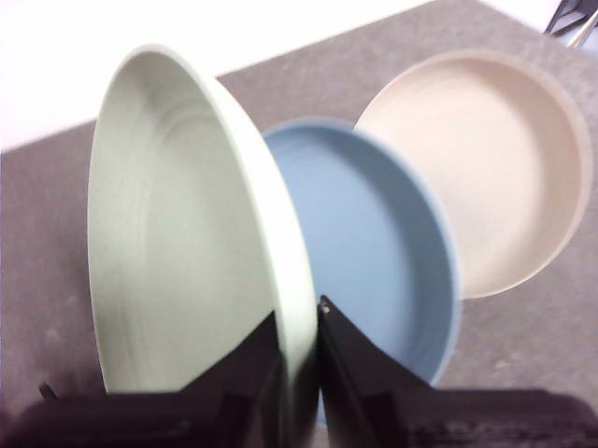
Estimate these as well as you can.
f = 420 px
(1) What depth does the camera see the blue plate @ (x=382, y=252) at? Give it in millimeters. Reply in plain English.
Solution: Close to 261 millimetres.
(2) How far away does the spot at pixel (x=567, y=350) sit from the point where this was shot? Give it in millimeters. Reply in plain English.
Solution: Around 382 millimetres.
(3) Determine the distance from the spot at pixel (x=567, y=350) to the blue plate @ (x=382, y=252). Give it in millimeters. Reply in plain English.
Solution: The distance is about 243 millimetres.
